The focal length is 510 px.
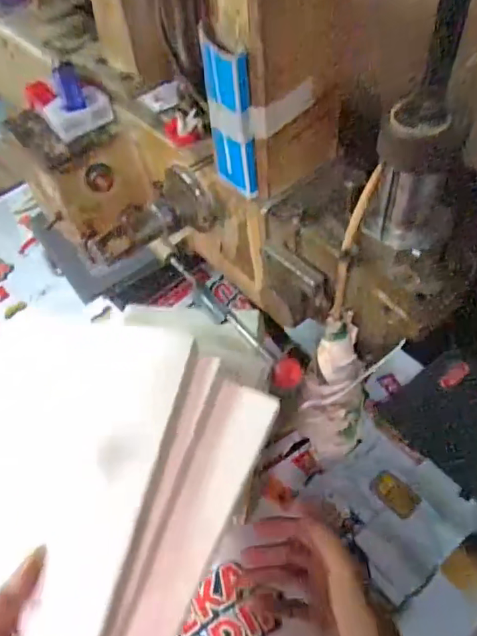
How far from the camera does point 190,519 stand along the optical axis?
0.36 m

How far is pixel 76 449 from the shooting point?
0.72 meters

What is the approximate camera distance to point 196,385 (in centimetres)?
38.9

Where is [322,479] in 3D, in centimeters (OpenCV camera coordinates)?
(9.9, 19.1, 59.8)

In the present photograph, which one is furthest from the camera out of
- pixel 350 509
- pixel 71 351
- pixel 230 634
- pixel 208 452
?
pixel 71 351

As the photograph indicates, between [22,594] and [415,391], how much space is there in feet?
1.67

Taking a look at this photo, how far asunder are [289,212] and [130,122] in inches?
8.22

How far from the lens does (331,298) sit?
1.322ft

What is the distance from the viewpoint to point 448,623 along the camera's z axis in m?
0.51

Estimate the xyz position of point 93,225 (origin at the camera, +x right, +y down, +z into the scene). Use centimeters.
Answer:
(-15.8, -10.0, 54.9)

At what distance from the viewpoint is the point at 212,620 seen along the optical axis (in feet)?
1.72

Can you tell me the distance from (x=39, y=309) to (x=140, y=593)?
1.878ft

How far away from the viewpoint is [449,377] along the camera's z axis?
0.66 meters

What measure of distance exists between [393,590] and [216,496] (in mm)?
276

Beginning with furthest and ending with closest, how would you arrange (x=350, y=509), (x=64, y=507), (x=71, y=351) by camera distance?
(x=71, y=351) > (x=64, y=507) > (x=350, y=509)

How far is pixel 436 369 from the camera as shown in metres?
0.66

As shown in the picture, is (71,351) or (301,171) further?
(71,351)

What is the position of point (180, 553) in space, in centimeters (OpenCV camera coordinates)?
(-4.0, 16.2, 34.8)

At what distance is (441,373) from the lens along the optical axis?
2.162ft

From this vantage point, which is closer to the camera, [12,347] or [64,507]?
[64,507]

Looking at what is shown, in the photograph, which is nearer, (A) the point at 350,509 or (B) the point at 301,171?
(B) the point at 301,171

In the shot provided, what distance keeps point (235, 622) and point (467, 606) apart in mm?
238

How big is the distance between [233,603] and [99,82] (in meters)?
0.56
